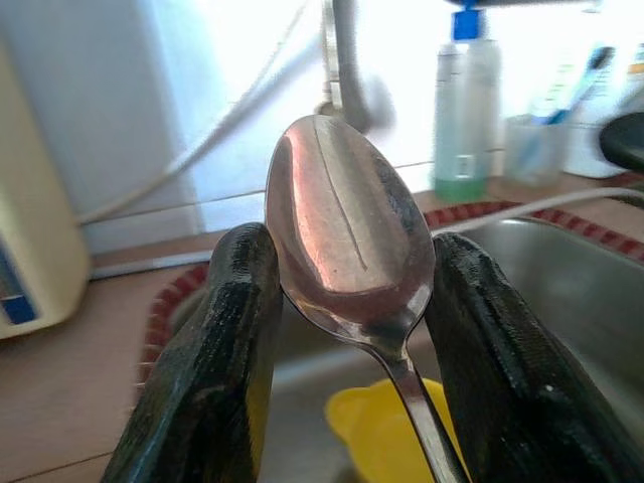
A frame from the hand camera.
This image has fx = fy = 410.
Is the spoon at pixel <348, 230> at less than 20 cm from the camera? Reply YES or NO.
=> YES
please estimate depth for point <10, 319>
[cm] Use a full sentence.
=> From the viewpoint of this photo, point <10, 319> is 26.9 cm away.
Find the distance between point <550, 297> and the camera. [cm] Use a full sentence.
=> From where the picture was taken, point <550, 297> is about 44.3 cm away.
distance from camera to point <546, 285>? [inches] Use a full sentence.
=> The range from the camera to point <546, 285> is 17.5 in.
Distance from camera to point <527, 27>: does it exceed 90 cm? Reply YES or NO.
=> NO
